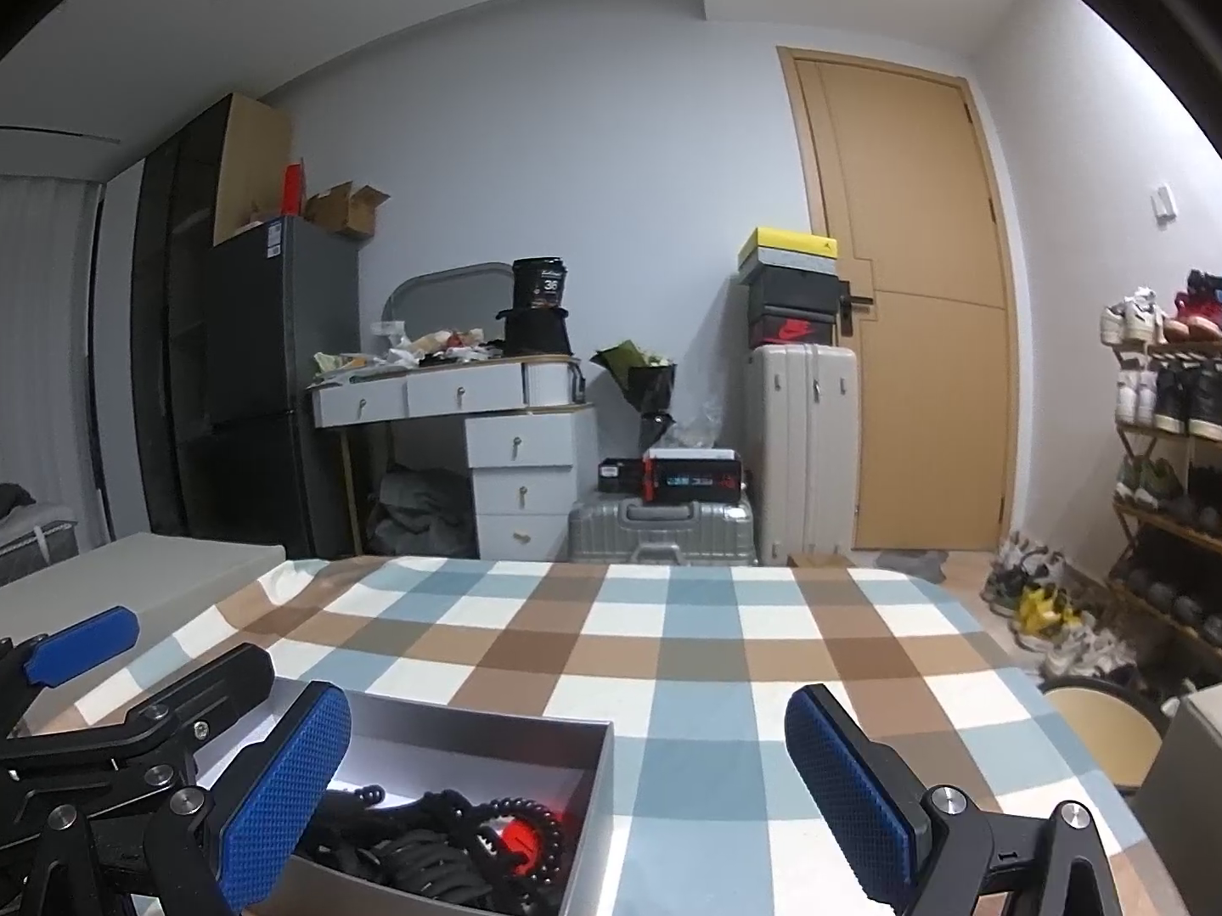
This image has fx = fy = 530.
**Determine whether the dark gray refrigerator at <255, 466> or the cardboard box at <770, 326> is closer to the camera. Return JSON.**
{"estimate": "cardboard box"}

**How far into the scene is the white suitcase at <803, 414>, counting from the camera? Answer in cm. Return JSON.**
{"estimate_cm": 129.3}

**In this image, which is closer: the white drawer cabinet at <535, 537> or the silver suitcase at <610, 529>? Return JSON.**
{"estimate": "silver suitcase"}

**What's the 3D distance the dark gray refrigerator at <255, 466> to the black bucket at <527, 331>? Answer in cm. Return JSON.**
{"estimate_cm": 119.0}

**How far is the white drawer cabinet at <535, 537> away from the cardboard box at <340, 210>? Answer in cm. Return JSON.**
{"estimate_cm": 162.7}

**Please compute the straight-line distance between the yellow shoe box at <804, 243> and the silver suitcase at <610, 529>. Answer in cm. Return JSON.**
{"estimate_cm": 103.0}

